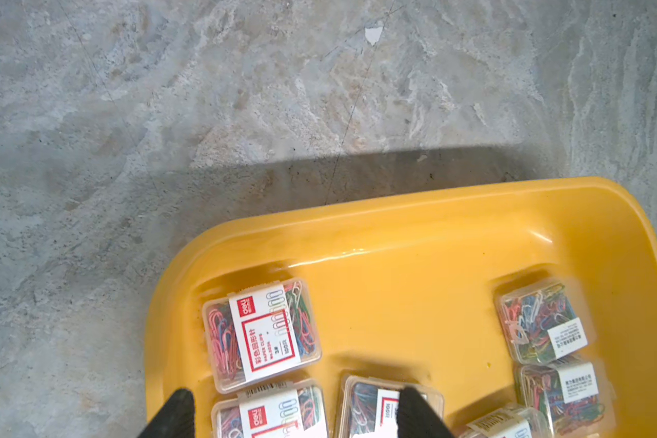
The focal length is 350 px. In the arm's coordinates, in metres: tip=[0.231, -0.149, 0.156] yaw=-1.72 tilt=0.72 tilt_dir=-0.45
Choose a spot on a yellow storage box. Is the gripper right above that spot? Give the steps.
Yellow storage box: at (447, 197)
Going straight down, the gripper lands at: (244, 336)
Offset right in the image ≈ 0.117 m
Offset up in the image ≈ 0.077 m
Image right, in the arm's axes = (cos(yaw), sin(yaw)) = (cos(-1.72), sin(-1.72)) = (-0.149, -0.989)
Image up, in the arm's axes = (-sin(yaw), cos(yaw)) = (0.989, -0.149)
Move = offset right · image right + offset up · image up = 0.117 · (-0.149, -0.989) + 0.077 · (0.989, -0.149) = (0.059, -0.127) m
New position = tip + move = (0.231, -0.149) + (0.059, -0.127) = (0.290, -0.276) m
Length of the move = √(0.059² + (-0.127)²) = 0.140 m
Lined up (within 0.02 m)? 0.140 ≥ 0.02, so no
